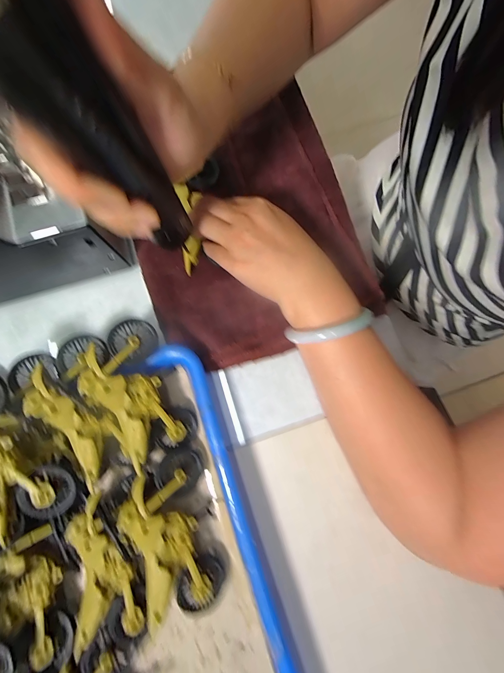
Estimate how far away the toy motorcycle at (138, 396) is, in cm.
21.6
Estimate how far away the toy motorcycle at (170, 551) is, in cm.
21.0
